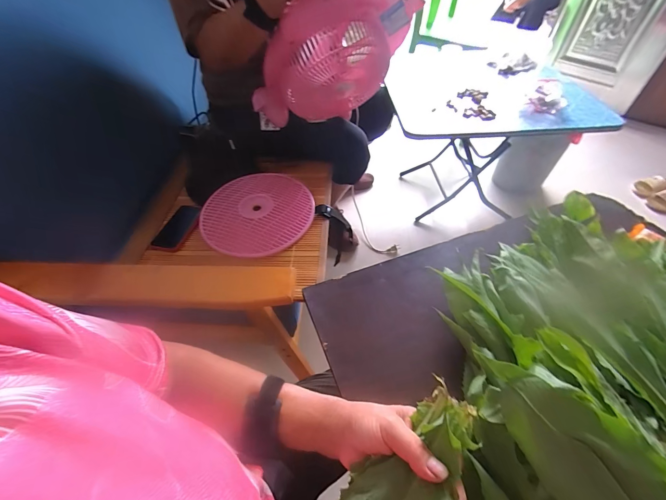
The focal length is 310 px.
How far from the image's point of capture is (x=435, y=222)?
1351mm

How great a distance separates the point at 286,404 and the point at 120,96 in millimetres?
1247

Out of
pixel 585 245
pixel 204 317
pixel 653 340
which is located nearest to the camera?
pixel 653 340

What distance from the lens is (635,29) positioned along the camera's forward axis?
5.713ft

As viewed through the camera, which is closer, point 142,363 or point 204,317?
point 142,363

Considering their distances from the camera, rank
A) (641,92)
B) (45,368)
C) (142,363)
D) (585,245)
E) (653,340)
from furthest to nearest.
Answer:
1. (641,92)
2. (585,245)
3. (653,340)
4. (142,363)
5. (45,368)

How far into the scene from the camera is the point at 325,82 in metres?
0.72

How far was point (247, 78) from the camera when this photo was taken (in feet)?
2.75

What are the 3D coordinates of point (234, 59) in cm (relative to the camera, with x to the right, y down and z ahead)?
(-24.6, -47.2, 77.4)

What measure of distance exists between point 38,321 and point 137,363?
0.09 m

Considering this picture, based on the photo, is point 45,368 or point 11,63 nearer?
point 45,368

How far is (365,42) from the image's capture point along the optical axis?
0.69 m

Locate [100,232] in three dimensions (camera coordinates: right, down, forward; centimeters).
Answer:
(-92.0, -6.8, 123.3)

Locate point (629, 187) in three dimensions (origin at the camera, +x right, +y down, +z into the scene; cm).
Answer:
(136.7, -28.7, 143.4)

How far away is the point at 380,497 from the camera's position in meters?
0.27

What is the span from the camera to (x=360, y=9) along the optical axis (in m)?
0.66

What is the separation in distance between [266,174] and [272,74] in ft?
0.84

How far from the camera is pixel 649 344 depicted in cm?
33.2

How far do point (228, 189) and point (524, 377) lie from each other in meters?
0.71

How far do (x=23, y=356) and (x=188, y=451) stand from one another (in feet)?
0.35

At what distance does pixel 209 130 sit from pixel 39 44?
72.6 cm

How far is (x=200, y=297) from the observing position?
1.489ft

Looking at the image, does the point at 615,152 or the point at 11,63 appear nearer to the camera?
the point at 11,63
